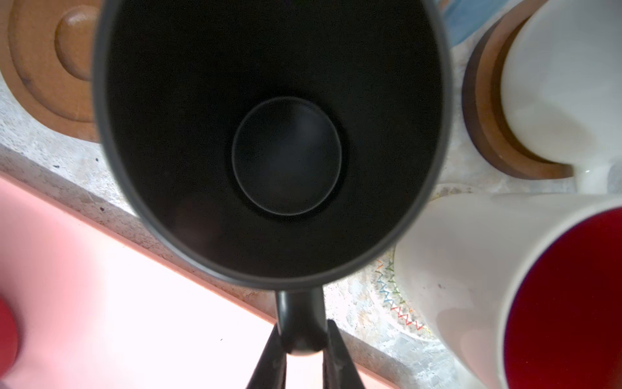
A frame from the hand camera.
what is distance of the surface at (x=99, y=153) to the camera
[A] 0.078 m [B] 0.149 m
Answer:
[B] 0.149 m
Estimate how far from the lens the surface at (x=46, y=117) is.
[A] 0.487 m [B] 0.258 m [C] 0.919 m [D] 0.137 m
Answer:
[D] 0.137 m
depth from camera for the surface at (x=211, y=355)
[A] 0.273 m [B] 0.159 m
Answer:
[B] 0.159 m
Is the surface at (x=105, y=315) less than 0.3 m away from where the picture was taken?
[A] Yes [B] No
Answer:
[A] Yes
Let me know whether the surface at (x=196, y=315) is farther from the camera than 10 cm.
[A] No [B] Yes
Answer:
[B] Yes
